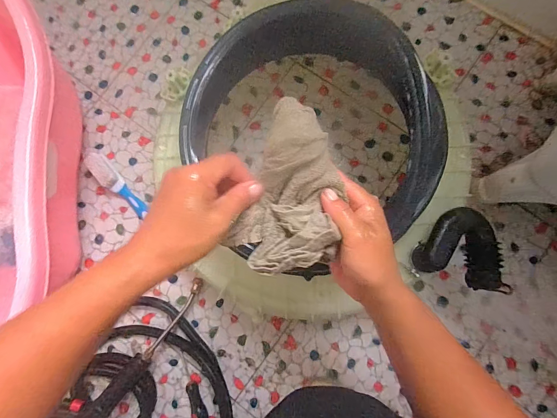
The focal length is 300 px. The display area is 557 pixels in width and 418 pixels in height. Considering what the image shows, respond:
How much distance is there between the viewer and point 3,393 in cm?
17.5

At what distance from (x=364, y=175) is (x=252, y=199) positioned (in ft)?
1.189

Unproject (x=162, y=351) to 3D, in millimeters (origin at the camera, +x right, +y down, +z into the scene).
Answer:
(-216, 265, 556)

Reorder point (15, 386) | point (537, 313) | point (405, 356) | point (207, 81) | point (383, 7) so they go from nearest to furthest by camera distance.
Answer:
point (15, 386) → point (405, 356) → point (207, 81) → point (537, 313) → point (383, 7)

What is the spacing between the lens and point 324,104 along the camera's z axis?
591 millimetres

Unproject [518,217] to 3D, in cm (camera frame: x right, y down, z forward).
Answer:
(42.5, 1.5, 52.5)

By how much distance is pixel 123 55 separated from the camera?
61.8 centimetres

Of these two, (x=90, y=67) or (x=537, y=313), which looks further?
(x=90, y=67)

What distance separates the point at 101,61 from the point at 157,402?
67.1cm

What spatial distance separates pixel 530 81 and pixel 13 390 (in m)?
0.779

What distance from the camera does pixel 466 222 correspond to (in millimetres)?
416

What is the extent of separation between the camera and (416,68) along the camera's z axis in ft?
1.073

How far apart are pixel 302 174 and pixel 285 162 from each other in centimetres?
1.8

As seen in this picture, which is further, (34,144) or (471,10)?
(471,10)

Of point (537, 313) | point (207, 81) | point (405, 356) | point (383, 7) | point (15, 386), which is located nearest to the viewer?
point (15, 386)

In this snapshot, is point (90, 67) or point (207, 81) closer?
point (207, 81)

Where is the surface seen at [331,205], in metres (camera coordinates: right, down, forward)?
(0.046, -0.003, 0.258)

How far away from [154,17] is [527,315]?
90.2cm

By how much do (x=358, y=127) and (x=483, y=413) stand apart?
0.469 metres

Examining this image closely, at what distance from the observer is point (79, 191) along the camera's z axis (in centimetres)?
59.8

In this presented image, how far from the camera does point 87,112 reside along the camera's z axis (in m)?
0.610

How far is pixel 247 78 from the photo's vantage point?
60.1cm

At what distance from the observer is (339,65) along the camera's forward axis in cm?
58.3
